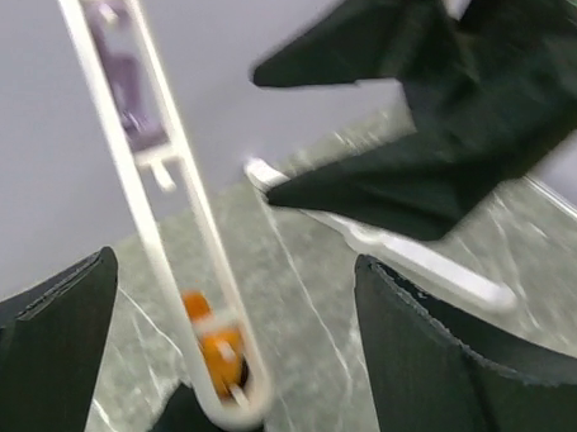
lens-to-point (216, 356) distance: 5.7 inches
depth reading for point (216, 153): 25.3 inches
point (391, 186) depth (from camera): 7.9 inches
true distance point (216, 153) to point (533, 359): 23.3 inches
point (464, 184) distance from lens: 7.7 inches
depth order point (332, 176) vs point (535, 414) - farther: point (332, 176)
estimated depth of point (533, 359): 3.0 inches
